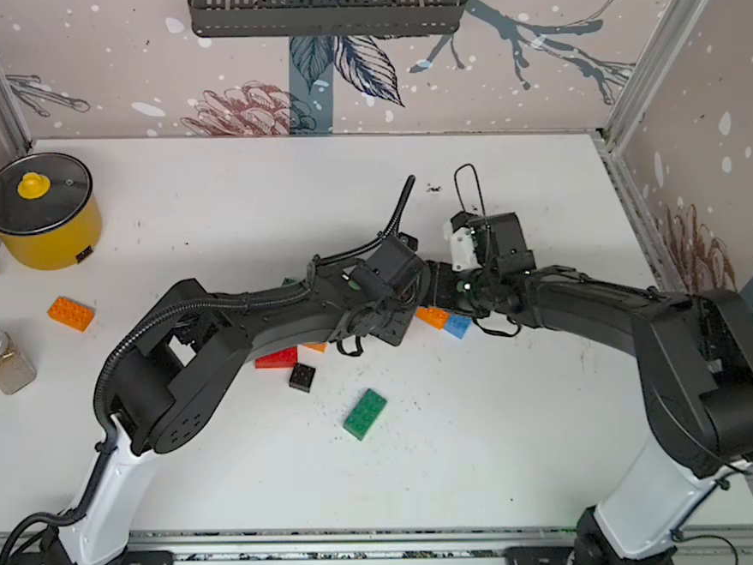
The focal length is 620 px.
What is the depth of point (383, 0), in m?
1.068
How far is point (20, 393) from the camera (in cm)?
90.9
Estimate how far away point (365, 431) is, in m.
0.865
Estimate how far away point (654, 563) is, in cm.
65.5
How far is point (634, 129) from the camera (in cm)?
121.3
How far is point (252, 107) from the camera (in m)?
1.225
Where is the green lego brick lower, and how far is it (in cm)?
(361, 417), 86.7 cm
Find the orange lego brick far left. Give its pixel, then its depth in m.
(70, 313), 0.972 m
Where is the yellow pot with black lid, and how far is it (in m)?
(43, 210), 0.981 m
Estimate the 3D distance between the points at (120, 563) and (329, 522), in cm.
26.7
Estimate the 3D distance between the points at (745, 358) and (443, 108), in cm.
78.1
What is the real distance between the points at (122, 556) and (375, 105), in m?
0.867
